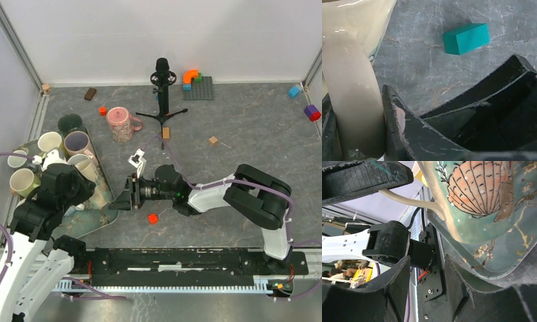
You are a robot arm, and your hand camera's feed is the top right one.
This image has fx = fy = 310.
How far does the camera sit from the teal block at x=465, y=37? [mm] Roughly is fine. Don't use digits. Three hundred seventy-one millimetres.
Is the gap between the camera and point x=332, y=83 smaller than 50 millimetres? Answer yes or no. No.
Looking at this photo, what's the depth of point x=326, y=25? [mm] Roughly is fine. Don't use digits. One hundred ten millimetres.
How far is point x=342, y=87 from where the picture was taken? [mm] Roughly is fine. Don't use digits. One hundred nine millimetres.
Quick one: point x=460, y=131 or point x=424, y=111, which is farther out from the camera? Point x=424, y=111.
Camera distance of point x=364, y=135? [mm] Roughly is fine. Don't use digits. One hundred twelve millimetres.
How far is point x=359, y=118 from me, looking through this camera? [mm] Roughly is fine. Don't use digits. One hundred ten millimetres.
